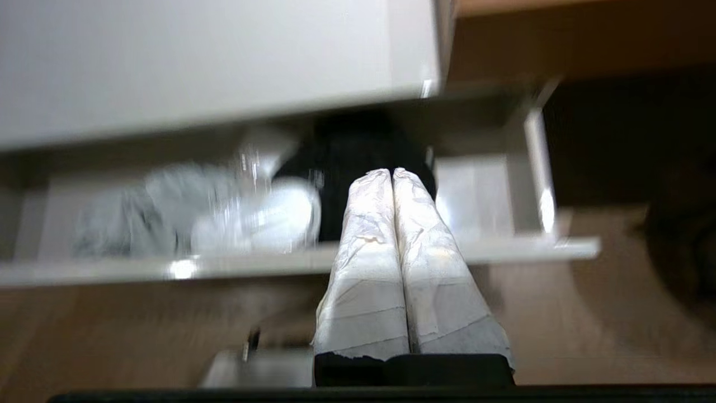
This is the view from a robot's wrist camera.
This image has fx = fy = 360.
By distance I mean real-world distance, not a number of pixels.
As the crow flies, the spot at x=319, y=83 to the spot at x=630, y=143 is 92.7cm.
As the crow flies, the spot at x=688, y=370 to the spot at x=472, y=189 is 79.5cm.
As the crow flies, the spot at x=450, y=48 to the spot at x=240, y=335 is 97.5cm.
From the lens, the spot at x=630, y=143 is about 97.3cm away.
